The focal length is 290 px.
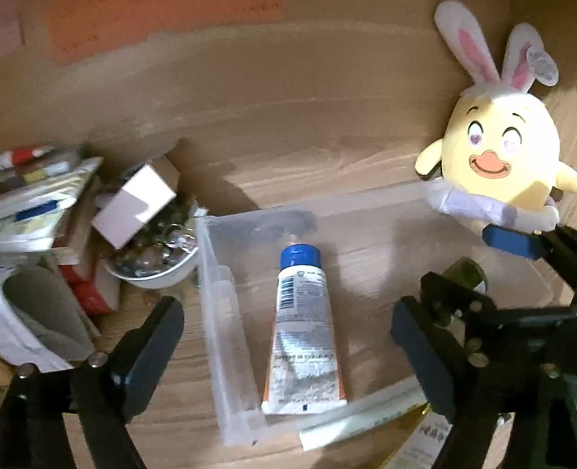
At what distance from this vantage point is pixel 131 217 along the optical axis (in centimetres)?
20.4

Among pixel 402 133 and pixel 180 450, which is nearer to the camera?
pixel 180 450

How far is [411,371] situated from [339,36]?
0.303 meters

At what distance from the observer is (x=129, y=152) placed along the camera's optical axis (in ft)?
0.786

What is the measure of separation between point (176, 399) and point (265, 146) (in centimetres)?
24.8

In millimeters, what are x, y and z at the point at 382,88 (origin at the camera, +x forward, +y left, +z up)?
(274, -102, 157)

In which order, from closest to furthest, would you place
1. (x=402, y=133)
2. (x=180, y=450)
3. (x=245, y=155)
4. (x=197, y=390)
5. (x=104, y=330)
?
(x=180, y=450)
(x=197, y=390)
(x=104, y=330)
(x=245, y=155)
(x=402, y=133)

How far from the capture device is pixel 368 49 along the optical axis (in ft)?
0.782

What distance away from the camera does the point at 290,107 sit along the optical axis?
263 millimetres

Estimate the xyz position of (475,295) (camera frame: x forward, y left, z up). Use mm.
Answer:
(132, -102, -34)

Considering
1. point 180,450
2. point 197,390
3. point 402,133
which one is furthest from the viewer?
point 402,133

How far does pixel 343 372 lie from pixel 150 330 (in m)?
0.169

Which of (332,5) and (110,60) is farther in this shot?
(332,5)

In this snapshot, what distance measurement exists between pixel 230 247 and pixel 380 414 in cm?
18.0

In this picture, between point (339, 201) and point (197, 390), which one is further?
point (339, 201)

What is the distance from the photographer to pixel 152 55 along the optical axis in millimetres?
188

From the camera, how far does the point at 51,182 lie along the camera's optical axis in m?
0.158

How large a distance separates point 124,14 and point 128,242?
0.641ft

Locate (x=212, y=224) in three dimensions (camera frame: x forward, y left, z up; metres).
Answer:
(0.221, 0.059, 0.007)

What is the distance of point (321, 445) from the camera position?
0.167m

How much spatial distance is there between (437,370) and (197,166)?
0.878ft

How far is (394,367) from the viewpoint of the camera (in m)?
0.207

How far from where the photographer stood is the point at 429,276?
6.41 inches
